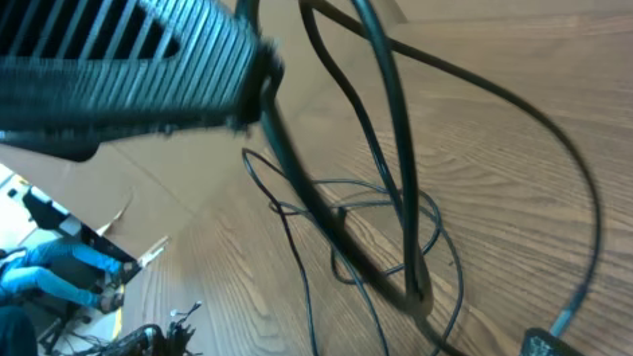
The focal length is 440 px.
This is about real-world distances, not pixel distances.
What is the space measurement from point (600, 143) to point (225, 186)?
72.6cm

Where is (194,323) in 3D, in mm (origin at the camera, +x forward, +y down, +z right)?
(631, 207, -173)

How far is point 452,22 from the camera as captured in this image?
0.773 meters

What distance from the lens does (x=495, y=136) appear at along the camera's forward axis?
18.79 inches

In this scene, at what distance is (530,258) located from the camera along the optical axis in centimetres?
34.4

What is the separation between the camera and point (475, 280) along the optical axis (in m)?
0.365

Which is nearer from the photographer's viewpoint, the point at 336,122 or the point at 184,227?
the point at 336,122

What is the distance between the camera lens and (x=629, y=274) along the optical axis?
0.283m

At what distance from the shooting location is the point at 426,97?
2.100 ft

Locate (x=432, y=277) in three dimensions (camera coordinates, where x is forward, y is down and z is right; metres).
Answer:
(0.399, 0.093, 0.109)

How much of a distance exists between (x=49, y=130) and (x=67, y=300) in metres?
3.705

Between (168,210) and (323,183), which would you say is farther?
(168,210)

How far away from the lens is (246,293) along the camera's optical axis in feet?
1.945

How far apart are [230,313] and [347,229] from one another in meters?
0.196

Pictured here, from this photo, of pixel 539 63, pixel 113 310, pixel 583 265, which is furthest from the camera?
pixel 113 310

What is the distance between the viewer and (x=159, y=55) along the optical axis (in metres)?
0.085

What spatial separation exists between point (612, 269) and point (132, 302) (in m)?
0.794

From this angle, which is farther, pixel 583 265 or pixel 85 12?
pixel 583 265

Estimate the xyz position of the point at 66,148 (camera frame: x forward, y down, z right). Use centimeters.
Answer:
(12.2, -0.8, -6.6)

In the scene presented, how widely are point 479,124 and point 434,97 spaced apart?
125mm

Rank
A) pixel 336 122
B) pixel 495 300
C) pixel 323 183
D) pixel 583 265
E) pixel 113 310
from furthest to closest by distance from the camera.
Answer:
pixel 113 310
pixel 336 122
pixel 323 183
pixel 495 300
pixel 583 265

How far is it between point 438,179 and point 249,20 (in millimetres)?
431

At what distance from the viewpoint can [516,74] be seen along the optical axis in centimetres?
53.2
